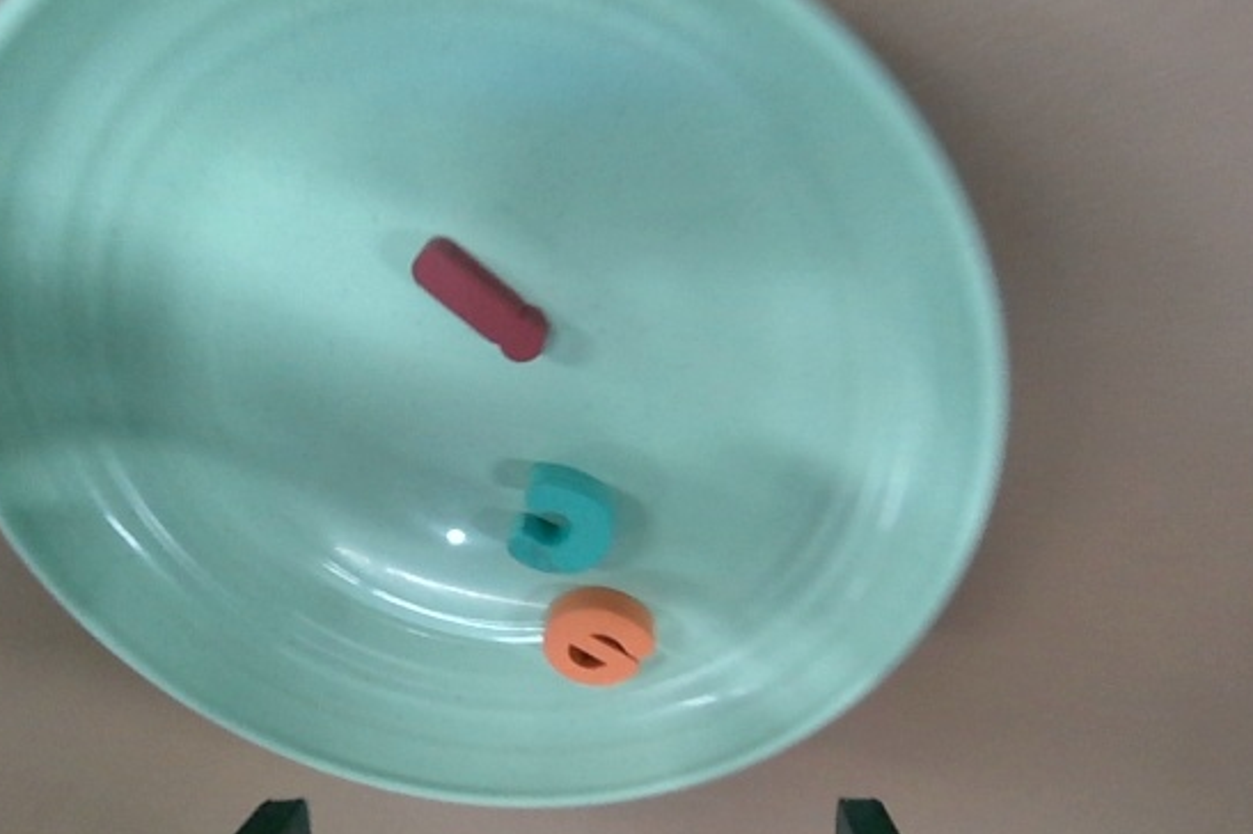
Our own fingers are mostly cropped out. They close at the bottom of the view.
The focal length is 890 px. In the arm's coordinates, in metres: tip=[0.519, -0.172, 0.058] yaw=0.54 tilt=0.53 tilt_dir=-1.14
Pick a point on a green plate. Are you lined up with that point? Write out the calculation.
Green plate: pixel (205, 129)
Going straight down, the gripper lands at: (599, 620)
Error right in the picture ≈ -0.065 m
Error up in the picture ≈ 0.109 m
Picture right, in the arm's axes = (cos(yaw), sin(yaw)) = (cos(0.54), sin(0.54)) = (0.858, 0.514)
Picture up, in the arm's axes = (-sin(yaw), cos(yaw)) = (-0.514, 0.858)
Move = error right · picture right + error up · picture up = -0.065 · (0.858, 0.514) + 0.109 · (-0.514, 0.858) = (-0.112, 0.060) m
Target = tip + move = (0.519, -0.172) + (-0.112, 0.060) = (0.407, -0.112) m
Length of the move = √((-0.112)² + 0.060²) = 0.127 m
Lined up (within 0.02 m)? 0.127 ≥ 0.02, so no
